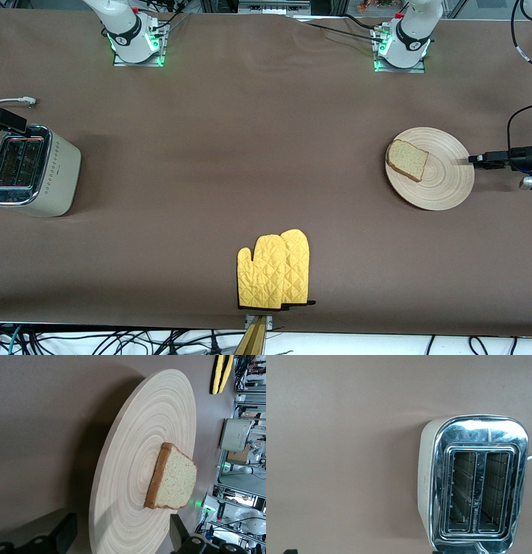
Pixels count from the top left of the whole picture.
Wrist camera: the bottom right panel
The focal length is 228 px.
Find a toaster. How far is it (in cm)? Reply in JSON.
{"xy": [477, 490], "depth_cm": 37.5}
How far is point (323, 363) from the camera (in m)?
0.503
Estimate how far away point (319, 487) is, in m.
0.564
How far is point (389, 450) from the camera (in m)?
0.540
